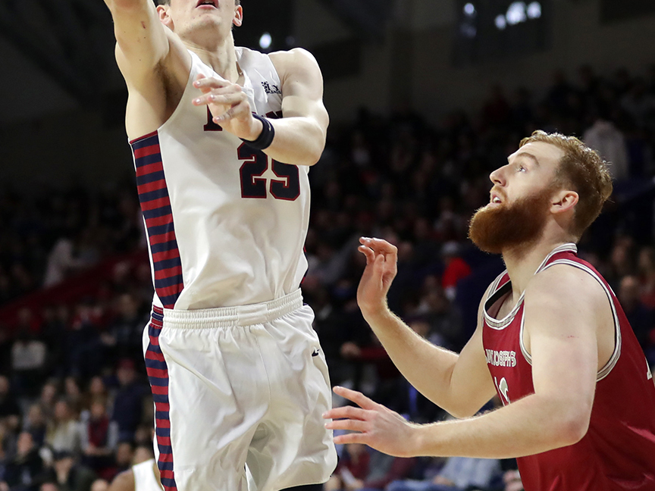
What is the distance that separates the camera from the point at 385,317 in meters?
4.78

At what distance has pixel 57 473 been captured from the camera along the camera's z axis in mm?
15166

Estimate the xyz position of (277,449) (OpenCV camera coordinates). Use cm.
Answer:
(-15, 61, 469)

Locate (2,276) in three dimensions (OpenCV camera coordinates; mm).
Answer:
(-5034, 491, 23840)

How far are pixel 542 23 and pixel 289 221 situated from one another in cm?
1809

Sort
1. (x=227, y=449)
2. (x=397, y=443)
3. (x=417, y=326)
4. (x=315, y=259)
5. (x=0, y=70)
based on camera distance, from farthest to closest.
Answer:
(x=0, y=70) > (x=315, y=259) > (x=417, y=326) > (x=227, y=449) > (x=397, y=443)

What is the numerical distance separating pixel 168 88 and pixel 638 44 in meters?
17.0

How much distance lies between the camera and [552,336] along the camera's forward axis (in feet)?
13.1

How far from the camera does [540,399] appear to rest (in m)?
3.88

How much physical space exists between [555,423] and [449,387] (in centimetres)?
90

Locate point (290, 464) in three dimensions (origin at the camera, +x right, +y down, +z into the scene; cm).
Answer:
(-11, 65, 464)

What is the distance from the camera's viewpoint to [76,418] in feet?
54.9

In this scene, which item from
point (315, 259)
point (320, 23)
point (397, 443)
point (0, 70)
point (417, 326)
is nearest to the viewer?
point (397, 443)

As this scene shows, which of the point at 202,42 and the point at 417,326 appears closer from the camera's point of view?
the point at 202,42

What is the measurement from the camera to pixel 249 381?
15.2 ft

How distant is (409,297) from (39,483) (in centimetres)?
435

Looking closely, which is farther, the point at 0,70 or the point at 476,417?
the point at 0,70

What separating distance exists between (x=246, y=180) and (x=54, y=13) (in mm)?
23937

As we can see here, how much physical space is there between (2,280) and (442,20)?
25.6 feet

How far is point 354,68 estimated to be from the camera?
80.0 feet

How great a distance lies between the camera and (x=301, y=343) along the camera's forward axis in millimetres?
4770

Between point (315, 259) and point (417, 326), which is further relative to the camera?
point (315, 259)

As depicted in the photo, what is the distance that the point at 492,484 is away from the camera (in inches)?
505
